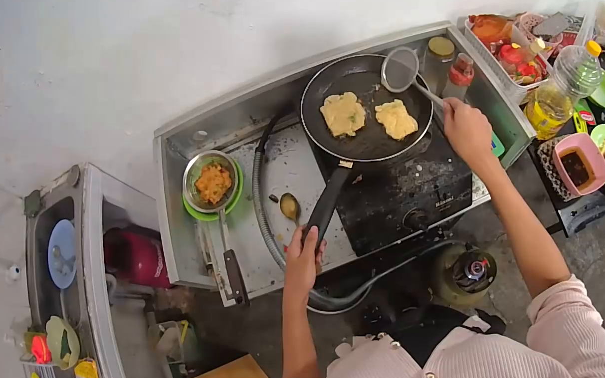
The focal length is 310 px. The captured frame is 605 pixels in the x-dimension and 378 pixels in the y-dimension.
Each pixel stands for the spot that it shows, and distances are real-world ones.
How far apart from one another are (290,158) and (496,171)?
20.06 inches

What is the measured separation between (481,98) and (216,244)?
743 mm

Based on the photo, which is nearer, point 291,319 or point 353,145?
point 291,319

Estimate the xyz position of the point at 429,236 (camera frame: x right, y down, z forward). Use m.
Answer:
(0.482, 0.186, 1.096)

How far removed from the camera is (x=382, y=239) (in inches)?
23.23

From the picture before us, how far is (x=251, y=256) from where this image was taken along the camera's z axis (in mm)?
700

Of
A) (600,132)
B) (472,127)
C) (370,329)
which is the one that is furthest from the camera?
(370,329)

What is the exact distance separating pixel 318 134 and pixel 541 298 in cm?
46.9

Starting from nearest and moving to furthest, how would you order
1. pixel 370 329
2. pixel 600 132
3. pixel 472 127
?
pixel 472 127 → pixel 600 132 → pixel 370 329

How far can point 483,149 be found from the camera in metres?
0.36

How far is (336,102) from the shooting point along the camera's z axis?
2.009 ft

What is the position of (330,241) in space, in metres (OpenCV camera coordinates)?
(0.061, 0.115, 0.668)

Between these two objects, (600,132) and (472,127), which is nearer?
(472,127)

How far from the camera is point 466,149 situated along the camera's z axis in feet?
1.23

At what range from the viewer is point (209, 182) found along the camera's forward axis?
74.7 cm

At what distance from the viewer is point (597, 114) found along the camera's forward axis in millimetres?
537

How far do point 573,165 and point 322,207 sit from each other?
602 mm

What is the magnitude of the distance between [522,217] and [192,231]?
0.69 meters

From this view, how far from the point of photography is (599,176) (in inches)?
18.28

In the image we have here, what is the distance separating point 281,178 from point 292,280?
0.38 metres

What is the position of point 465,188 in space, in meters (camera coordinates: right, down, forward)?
(0.322, -0.001, 0.547)

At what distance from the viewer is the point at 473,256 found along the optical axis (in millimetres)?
965
